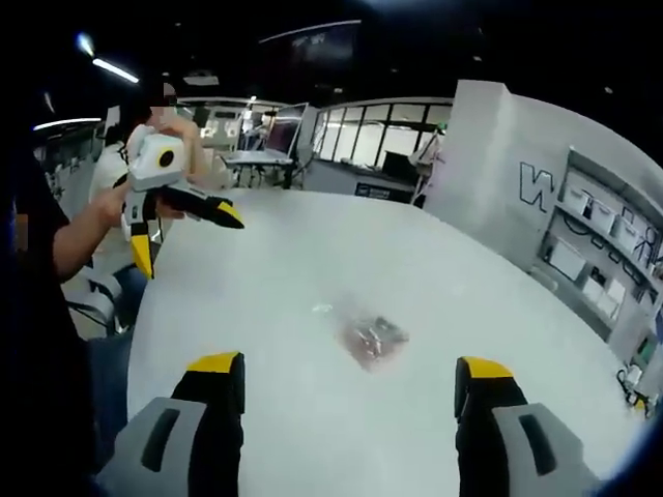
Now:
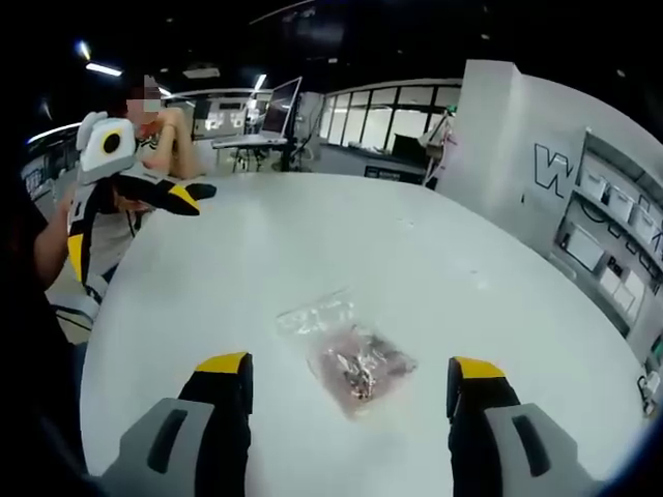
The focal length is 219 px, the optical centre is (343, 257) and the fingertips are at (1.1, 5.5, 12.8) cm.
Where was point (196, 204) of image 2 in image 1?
[241, 219]
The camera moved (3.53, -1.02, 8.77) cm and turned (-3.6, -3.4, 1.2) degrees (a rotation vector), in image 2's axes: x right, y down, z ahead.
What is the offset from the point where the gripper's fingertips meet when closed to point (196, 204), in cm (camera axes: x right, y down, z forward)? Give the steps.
Match in image 1: (241, 219)
Lens distortion: too large to triangulate
Estimated depth ≈ 21.6 cm
Right of the camera ≈ -17.8 cm
Down from the camera ≈ -6.4 cm
Offset = (right, down, depth) - fingertips = (-17.8, -6.4, 21.6) - (1.1, 5.5, 12.8) = (-18.9, -11.9, 8.8) cm
Would the fingertips close on that exact spot? no
